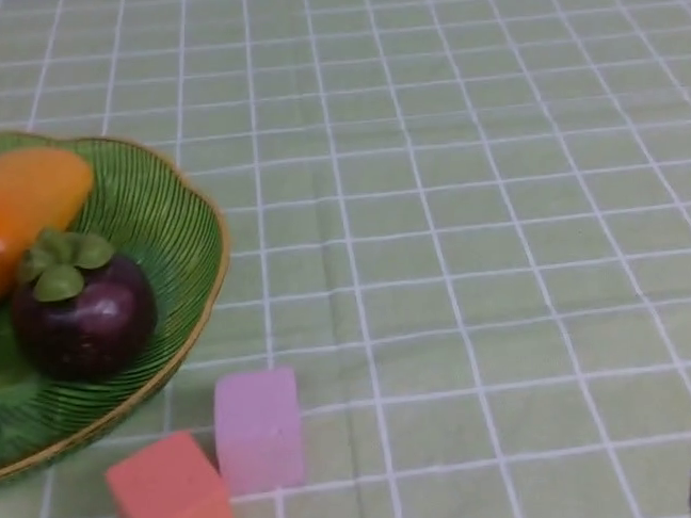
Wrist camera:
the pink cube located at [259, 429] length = 0.050 meters
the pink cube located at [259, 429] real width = 0.035 meters
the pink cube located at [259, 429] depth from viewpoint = 0.397 meters
